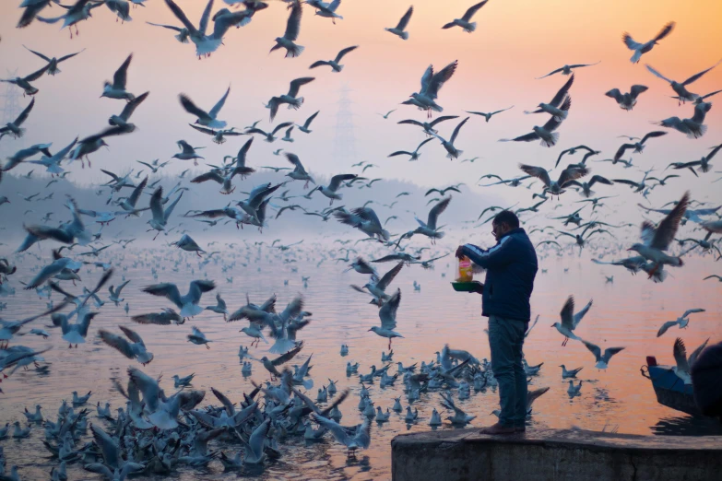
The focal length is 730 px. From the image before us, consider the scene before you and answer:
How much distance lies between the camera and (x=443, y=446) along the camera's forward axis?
634 centimetres

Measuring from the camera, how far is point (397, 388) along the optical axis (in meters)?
12.1

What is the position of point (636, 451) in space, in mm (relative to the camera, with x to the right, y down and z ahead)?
(2198, 1680, 5840)

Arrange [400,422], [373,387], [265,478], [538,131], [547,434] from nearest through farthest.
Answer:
[547,434]
[265,478]
[400,422]
[373,387]
[538,131]

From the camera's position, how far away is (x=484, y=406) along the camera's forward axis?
10867 mm

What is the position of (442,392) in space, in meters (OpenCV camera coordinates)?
(1.32, 2.46, 11.89)

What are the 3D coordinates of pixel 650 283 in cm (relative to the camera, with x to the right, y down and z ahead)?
(1288, 191, 3259)

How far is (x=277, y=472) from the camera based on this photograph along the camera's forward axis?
26.7 feet

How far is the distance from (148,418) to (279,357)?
8.96ft

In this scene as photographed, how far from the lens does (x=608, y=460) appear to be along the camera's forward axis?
19.4ft

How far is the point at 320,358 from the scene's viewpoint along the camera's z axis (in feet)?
48.5

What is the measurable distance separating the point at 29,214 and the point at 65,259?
242 feet

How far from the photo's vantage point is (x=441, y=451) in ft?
20.8

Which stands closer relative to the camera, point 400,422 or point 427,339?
point 400,422

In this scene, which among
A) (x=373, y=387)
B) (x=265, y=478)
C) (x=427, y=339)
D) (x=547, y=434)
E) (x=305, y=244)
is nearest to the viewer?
(x=547, y=434)

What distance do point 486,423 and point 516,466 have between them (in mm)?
3882

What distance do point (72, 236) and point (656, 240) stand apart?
8713 mm

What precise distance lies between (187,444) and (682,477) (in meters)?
5.48

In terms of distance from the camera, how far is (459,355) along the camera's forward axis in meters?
11.9

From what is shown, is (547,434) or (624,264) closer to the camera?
(547,434)

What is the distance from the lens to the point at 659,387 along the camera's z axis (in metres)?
11.0

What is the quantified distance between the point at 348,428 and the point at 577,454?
353cm

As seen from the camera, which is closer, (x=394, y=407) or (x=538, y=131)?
(x=394, y=407)
